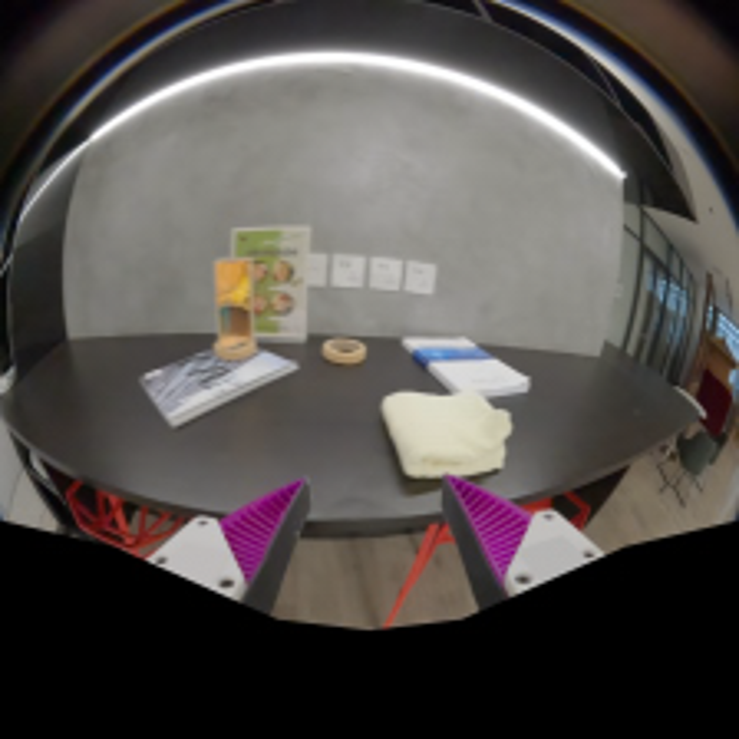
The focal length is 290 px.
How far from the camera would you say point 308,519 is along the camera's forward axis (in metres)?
0.289

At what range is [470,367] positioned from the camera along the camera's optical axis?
671 mm

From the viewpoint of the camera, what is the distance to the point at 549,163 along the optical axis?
2.174 feet

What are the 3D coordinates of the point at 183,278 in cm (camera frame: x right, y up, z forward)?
(-55.6, 26.8, 69.6)

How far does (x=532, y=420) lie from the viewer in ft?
1.680

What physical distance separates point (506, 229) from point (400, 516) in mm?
862

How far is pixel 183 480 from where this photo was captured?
0.982ft

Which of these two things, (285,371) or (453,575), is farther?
(453,575)

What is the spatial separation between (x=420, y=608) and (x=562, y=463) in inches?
38.86

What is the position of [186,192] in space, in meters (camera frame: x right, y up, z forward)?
(-0.537, 0.513, 0.588)

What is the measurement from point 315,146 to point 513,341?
0.890m

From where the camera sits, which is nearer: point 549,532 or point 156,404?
point 549,532

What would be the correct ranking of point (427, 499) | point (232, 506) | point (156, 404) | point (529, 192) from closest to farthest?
1. point (232, 506)
2. point (427, 499)
3. point (156, 404)
4. point (529, 192)

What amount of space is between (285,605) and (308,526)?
100.4 centimetres

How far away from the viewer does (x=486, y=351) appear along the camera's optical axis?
862 millimetres

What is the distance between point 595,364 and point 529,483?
0.885 meters

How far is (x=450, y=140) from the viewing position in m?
0.628

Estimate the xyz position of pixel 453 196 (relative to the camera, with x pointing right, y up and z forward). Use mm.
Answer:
(244, 503, 708)

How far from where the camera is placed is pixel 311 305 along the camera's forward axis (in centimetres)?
79.3

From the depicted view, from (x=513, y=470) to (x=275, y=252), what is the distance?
27.84 inches

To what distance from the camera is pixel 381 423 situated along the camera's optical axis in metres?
0.476

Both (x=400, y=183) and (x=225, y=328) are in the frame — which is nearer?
(x=225, y=328)

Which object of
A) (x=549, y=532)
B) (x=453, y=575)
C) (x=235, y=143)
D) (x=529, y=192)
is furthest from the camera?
(x=453, y=575)
